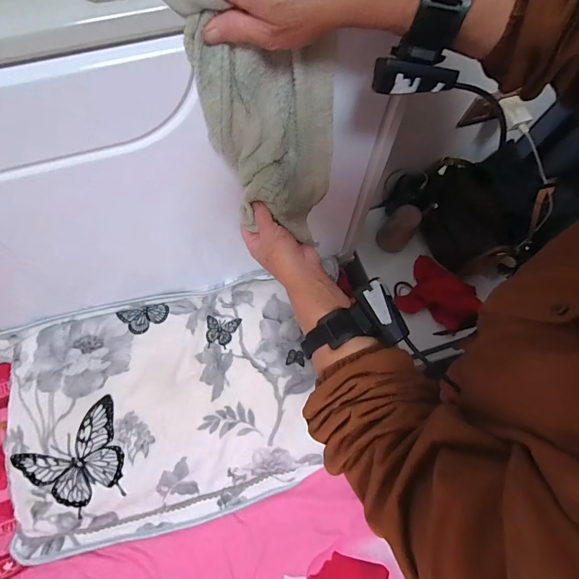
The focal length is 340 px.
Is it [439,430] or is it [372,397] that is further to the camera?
[372,397]

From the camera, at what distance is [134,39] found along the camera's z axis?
283 millimetres

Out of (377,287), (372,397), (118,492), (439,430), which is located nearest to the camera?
(439,430)

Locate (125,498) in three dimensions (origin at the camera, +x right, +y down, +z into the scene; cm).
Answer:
(-29.1, 36.5, 61.3)

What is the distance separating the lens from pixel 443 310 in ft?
2.760

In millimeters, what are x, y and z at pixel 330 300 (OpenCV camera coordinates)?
(46, 10, 386)

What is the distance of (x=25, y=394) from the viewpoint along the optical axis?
59.1 cm

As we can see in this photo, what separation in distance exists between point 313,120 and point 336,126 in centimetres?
5.8

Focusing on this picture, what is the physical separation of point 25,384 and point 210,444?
1.145ft

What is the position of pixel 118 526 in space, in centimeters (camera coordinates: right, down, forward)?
(-31.1, 42.3, 63.2)

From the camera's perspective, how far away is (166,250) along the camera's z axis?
2.309 ft

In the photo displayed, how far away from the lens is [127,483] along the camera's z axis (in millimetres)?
608

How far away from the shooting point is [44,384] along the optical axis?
59.0cm

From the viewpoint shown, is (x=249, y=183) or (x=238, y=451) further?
(x=238, y=451)

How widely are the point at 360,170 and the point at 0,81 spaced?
47.4 cm

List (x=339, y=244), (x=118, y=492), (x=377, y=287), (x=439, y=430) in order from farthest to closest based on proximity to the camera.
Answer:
(x=339, y=244)
(x=118, y=492)
(x=377, y=287)
(x=439, y=430)

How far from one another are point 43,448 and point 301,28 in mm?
717

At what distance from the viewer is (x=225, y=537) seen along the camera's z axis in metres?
0.643

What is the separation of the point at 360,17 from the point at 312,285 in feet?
0.831

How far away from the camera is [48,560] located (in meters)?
0.615

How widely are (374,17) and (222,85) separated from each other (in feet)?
0.490

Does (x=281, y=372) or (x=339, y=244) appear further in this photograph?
(x=339, y=244)

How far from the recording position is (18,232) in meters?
0.565
